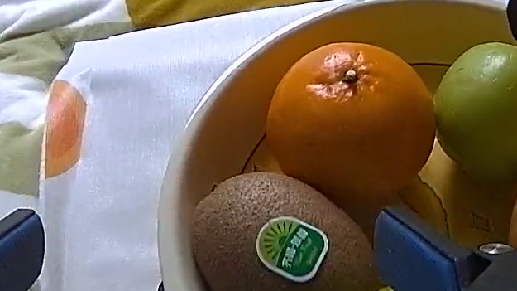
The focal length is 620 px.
How wide is the green sticker at pixel column 290, row 249, so I know how far to open the claw, in millimetres? Just the number. Answer: 22
Work out how far the green sticker at pixel column 290, row 249 is from the camera's viewpoint. (Unit: millimetres) Just the number. Answer: 178
the depth at the bowl at pixel column 428, row 28, in millimetres? Just the number. Answer: 256
Between the green sticker at pixel column 290, row 249 and the bowl at pixel column 428, row 28, what's the distance, in millimetres? Just the number. Answer: 128
